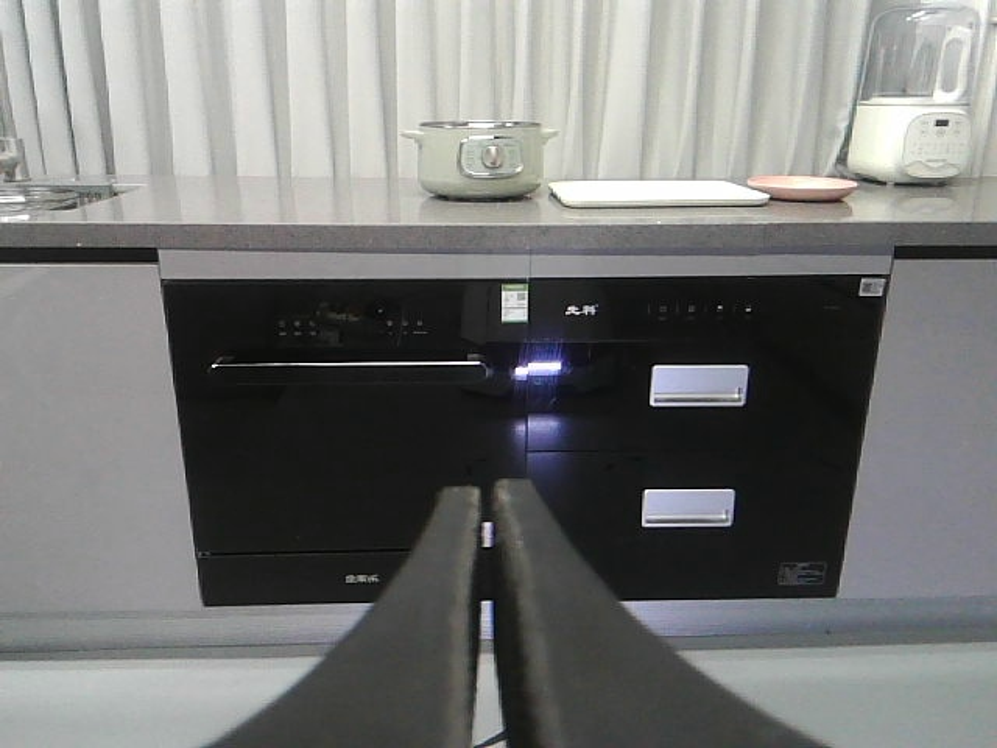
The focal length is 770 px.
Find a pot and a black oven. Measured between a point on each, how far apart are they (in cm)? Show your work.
Pot: at (472, 159), depth ~ 139.1 cm
Black oven: at (679, 413), depth ~ 134.4 cm
Difference in the image plane ~ 57.9 cm
Depth difference = 139.1 - 134.4 = 4.7 cm
Straight-line distance = sqrt(difference in the image plane**2 + depth difference**2) = sqrt(57.9**2 + 4.7**2) = 58.1 cm
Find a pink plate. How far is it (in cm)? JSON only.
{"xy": [784, 187], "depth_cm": 143.7}
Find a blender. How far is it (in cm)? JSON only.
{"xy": [912, 133], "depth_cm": 160.6}
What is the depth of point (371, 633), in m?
0.077
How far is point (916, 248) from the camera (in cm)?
125.8
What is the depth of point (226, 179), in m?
1.733
